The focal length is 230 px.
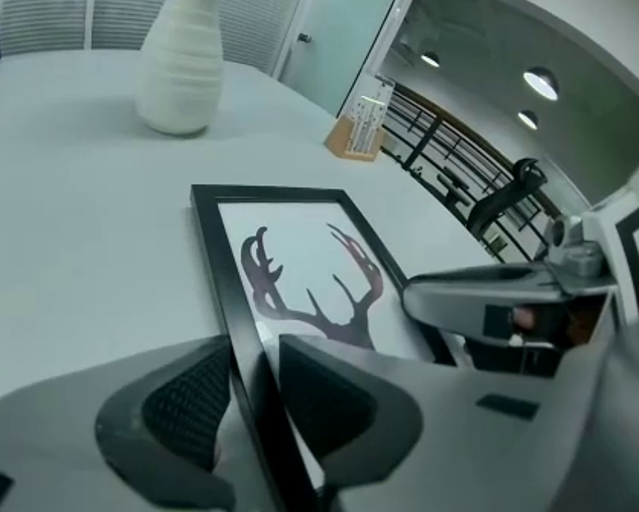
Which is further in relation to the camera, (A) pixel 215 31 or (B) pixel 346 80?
(B) pixel 346 80

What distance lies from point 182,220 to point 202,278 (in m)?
0.05

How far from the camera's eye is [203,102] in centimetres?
18.6

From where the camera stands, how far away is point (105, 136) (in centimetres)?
14.6

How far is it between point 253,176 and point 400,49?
5.42 m

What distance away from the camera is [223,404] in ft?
0.34

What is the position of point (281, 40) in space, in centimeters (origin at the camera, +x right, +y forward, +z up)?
(-15.0, 104.7, 132.4)

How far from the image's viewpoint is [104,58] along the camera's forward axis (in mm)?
260

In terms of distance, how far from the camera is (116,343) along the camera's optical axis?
82mm

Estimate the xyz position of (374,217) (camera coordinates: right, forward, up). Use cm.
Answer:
(6.7, 28.0, 4.5)

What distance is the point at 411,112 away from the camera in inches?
162.60

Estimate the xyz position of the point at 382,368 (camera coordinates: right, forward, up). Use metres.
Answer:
(0.023, 0.081, -0.039)

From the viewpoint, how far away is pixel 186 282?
0.398 ft

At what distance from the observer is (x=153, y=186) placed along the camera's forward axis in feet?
0.48

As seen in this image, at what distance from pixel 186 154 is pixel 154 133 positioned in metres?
0.06

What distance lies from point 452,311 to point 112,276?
204mm

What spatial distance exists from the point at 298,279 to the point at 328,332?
0.121 feet

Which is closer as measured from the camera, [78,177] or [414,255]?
[78,177]

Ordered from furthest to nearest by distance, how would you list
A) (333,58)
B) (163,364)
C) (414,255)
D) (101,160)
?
1. (333,58)
2. (414,255)
3. (101,160)
4. (163,364)

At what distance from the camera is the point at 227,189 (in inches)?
6.28

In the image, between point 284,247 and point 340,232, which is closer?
point 284,247

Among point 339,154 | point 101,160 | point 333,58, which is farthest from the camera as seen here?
point 333,58

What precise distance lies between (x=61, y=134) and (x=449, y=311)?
1.211 ft
